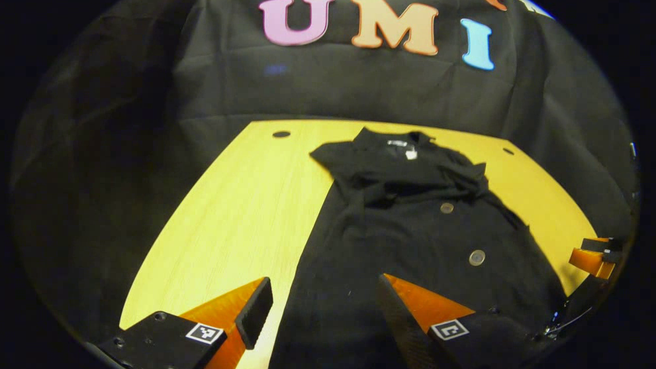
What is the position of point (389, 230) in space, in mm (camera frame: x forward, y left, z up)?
(251, -78, -65)

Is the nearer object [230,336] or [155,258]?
[230,336]

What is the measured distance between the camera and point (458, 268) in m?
0.193

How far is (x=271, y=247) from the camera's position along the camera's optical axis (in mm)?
241

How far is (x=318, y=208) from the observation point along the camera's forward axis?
1.000 ft

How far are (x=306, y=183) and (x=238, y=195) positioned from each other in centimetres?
11.9

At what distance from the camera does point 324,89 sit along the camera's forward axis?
0.719m

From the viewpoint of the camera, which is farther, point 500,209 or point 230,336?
point 500,209

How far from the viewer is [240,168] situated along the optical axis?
402mm

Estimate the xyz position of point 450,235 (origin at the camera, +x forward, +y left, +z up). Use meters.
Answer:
(0.237, -0.164, -0.075)

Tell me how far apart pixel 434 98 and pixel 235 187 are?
0.781 metres

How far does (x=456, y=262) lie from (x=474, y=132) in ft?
2.755

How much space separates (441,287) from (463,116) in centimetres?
84.0

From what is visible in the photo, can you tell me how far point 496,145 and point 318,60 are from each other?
31.15 inches

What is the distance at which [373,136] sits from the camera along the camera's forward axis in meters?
0.480

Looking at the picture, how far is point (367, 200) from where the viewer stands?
28.7 cm

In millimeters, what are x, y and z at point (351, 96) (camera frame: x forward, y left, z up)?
(728, -89, 379)

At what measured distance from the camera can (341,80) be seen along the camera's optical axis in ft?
2.260

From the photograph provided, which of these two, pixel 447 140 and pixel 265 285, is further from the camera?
pixel 447 140

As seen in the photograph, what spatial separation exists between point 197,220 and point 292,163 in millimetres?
226

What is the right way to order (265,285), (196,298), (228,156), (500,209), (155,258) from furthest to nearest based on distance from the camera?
(228,156)
(500,209)
(155,258)
(196,298)
(265,285)

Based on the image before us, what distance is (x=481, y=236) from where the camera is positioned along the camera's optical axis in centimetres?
22.7

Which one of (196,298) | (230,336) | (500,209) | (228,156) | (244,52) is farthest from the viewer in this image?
(244,52)
